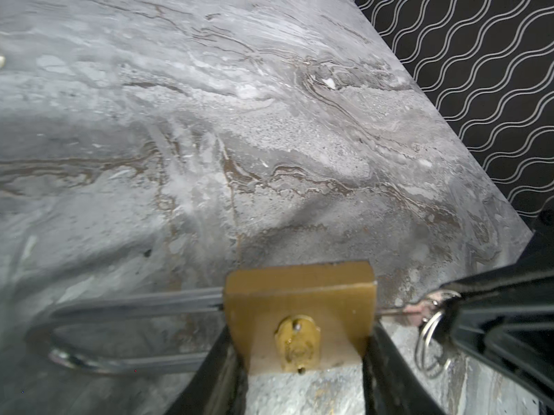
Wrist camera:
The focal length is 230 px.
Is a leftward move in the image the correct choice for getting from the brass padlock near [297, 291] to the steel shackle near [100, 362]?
yes
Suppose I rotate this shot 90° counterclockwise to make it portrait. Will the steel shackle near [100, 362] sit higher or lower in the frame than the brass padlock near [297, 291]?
lower
